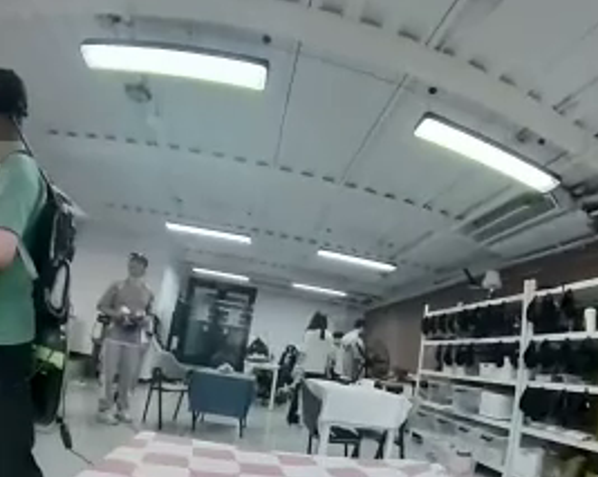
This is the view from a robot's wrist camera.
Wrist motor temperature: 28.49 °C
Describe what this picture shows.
A bright indoor workspace with a few people standing around, chairs and cloth-covered tables in the middle, and white shelves full of dark items and bins on the right.
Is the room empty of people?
No, there are several people in the room.
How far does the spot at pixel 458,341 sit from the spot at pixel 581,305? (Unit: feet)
roughly 5.4 feet
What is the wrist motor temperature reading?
28.49 °C
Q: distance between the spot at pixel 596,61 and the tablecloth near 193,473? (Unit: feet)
Roughly 9.3 feet.
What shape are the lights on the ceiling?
They are long, narrow rectangles.
